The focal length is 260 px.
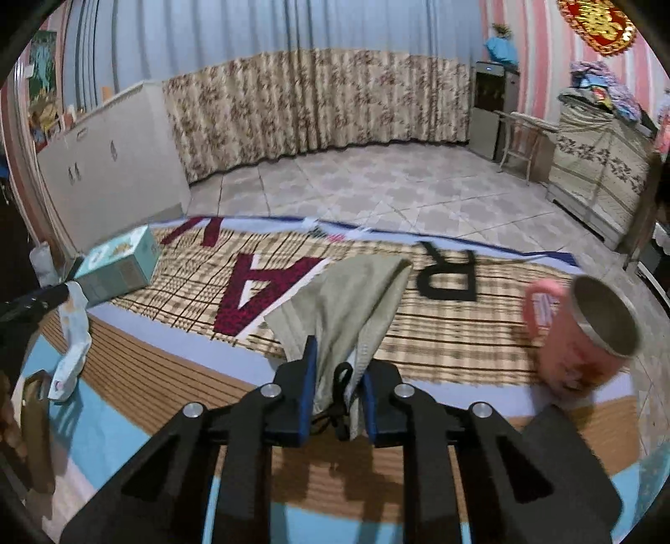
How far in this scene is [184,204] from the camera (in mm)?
1482

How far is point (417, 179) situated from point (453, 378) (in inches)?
66.30

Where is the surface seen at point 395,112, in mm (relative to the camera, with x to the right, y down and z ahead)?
(558, -1524, 2037)

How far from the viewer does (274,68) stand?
1473 mm

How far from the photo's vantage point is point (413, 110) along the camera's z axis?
2045 millimetres

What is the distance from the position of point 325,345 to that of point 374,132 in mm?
2465

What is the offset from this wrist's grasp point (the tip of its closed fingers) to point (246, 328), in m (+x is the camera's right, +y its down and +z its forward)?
(-0.073, 0.007, 0.068)

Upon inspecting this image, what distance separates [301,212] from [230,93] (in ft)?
4.154

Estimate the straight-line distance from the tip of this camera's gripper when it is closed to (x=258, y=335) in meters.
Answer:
0.088

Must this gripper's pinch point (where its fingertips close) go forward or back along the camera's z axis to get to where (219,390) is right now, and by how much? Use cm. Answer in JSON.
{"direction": "forward", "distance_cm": 2.7}

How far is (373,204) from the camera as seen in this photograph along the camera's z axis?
1344mm

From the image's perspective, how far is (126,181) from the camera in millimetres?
1121

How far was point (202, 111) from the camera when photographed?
1.523 meters

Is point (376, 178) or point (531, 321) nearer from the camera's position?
point (531, 321)

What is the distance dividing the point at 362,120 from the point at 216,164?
133.6 centimetres

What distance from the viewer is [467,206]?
4.297ft

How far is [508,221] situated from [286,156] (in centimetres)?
182.5

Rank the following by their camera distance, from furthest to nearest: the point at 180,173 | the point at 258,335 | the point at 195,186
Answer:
1. the point at 195,186
2. the point at 180,173
3. the point at 258,335

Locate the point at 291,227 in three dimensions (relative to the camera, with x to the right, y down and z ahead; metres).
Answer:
(-0.052, -0.055, 0.297)

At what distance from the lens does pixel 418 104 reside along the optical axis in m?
2.013

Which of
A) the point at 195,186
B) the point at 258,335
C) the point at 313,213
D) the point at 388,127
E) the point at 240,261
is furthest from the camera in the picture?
the point at 388,127

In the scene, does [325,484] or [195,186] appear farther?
[195,186]

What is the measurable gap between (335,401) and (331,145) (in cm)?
238.9

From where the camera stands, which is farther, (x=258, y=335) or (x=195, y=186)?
(x=195, y=186)

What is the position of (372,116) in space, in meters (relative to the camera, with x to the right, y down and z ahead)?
(0.335, -1.443, 2.020)

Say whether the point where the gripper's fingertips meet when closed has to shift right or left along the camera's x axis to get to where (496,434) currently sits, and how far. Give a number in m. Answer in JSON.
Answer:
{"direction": "right", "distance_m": 0.041}

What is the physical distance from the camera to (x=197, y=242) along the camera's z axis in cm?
29.4
